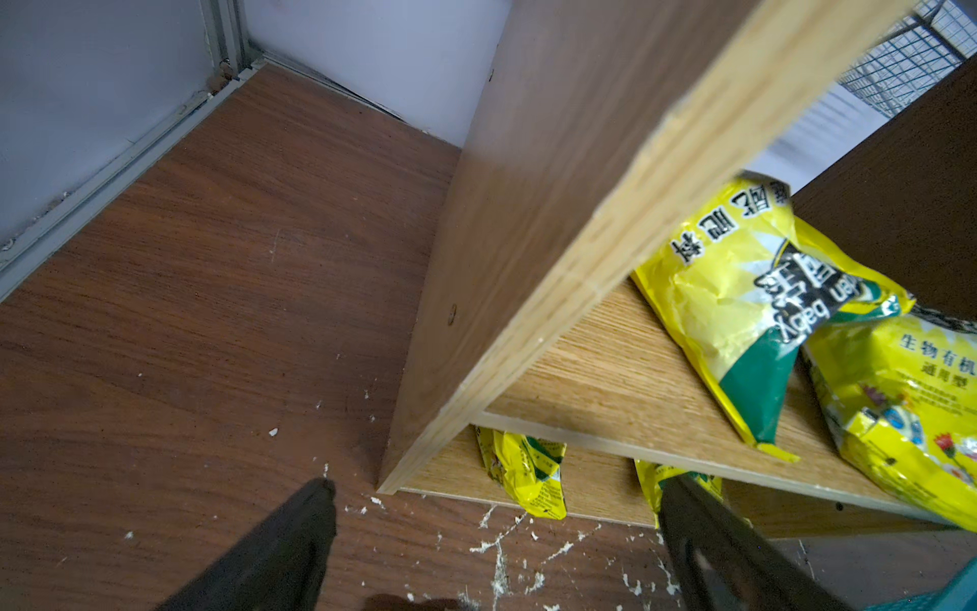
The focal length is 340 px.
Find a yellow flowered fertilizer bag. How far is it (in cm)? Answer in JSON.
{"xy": [744, 281], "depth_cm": 12.7}
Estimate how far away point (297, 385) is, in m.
0.242
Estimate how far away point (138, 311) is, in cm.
23.0
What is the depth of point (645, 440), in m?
0.118
